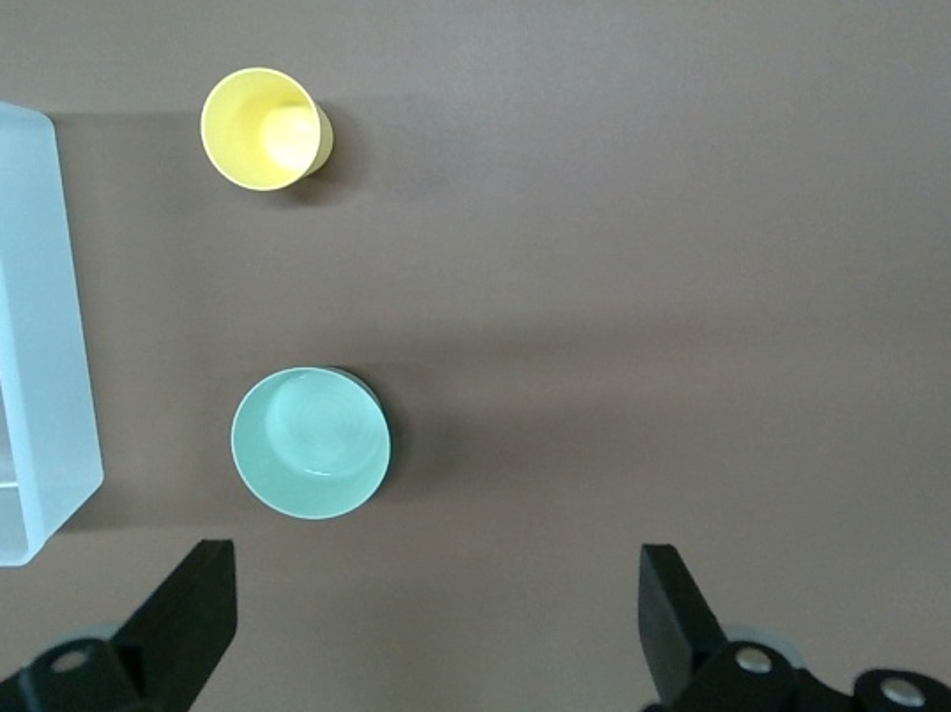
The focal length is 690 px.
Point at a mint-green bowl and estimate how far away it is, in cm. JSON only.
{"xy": [311, 447], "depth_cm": 56.8}
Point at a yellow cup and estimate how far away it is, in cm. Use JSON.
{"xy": [264, 133], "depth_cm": 51.6}
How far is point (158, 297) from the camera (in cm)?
54.7
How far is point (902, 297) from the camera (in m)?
0.54
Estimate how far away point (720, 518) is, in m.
0.58
